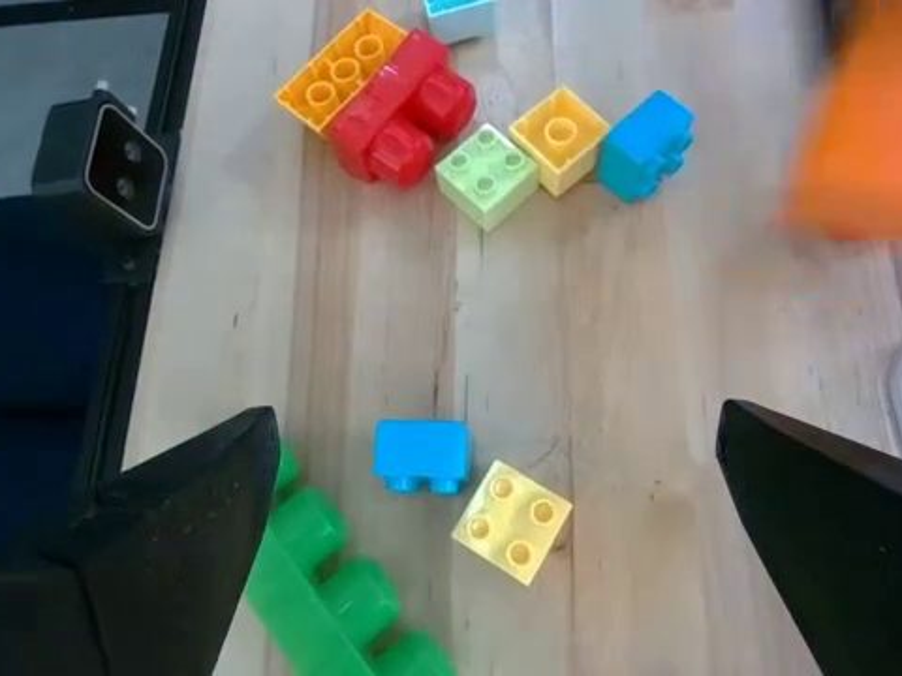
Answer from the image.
1. How much left-right adjustment before the fingers are lined up with the red plastic brick near (x=403, y=107)?
left by 3.4cm
2. What depth does the camera see the green plastic brick near (x=327, y=599) at?
20.6cm
3. Relative to my fingertips, how far to the side is the green plastic brick near (x=327, y=599)?
left by 5.4cm
4. For this image, determine the depth of the red plastic brick near (x=403, y=107).
26.5cm
